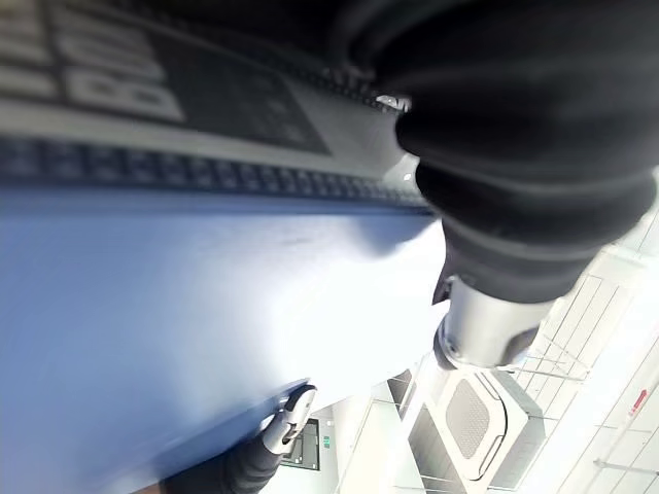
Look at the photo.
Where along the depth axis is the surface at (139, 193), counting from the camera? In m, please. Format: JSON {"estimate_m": 0.061}
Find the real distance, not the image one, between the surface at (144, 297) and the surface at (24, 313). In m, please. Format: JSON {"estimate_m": 0.022}
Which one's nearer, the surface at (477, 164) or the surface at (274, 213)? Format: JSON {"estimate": "surface at (477, 164)"}
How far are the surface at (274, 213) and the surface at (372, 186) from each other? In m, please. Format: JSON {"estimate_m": 0.024}
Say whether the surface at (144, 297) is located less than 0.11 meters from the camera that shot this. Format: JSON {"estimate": true}
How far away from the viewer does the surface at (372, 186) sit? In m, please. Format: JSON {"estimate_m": 0.070}
